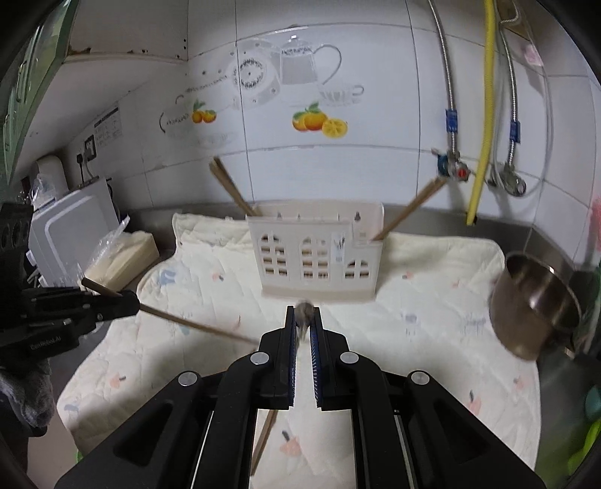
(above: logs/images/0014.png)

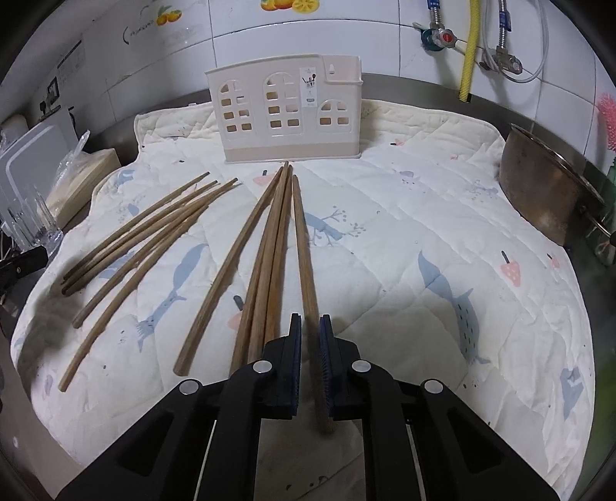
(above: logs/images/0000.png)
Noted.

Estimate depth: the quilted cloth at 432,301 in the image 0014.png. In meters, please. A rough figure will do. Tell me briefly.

0.34 m.

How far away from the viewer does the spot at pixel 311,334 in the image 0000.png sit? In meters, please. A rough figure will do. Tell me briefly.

Around 0.13 m.

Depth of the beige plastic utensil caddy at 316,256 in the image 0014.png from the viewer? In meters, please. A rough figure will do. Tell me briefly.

0.33 m.

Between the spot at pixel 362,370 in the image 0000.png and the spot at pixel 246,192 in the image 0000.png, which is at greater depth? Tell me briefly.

Probably the spot at pixel 246,192 in the image 0000.png.

